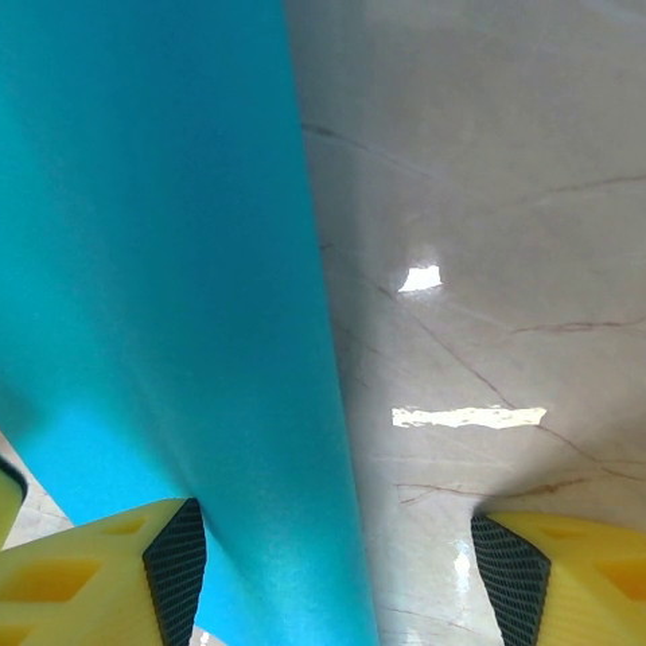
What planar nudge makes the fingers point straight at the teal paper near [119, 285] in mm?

31 left; 46 up

